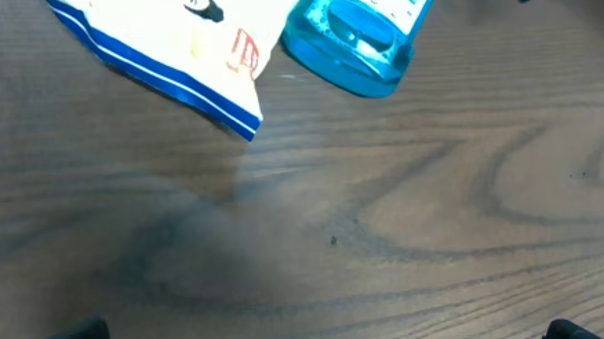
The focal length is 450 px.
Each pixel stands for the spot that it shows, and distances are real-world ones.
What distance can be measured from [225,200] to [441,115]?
0.504 feet

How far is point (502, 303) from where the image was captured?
0.246 metres

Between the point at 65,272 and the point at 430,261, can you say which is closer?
the point at 65,272

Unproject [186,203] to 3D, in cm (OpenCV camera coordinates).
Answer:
(-5.7, 1.7, 22.5)

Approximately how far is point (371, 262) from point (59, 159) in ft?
0.535

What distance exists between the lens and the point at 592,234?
0.283 metres

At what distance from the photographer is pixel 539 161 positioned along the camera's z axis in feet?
0.977

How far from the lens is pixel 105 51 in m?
0.219

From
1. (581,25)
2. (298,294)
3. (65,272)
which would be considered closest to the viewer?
(65,272)

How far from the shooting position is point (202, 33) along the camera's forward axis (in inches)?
8.43

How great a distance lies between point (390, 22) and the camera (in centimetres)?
26.5

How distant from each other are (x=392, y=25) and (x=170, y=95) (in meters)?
0.134

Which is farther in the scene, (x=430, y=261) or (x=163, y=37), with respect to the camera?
(x=430, y=261)

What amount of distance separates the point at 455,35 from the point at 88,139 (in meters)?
0.254

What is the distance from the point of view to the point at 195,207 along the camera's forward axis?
225mm

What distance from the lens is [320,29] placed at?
0.258 m

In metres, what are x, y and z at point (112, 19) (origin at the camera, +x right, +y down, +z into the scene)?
(-0.083, -0.066, 0.204)

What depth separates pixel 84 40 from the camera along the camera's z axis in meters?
0.239

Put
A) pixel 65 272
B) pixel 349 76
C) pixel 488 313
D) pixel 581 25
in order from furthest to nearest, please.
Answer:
pixel 581 25
pixel 349 76
pixel 488 313
pixel 65 272

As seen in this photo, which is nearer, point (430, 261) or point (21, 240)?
point (21, 240)

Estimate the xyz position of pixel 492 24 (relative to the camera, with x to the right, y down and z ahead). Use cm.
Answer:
(14.8, -11.3, 34.3)

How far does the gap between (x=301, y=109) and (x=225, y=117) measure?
5.6 cm

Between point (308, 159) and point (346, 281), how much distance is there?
7.1 centimetres
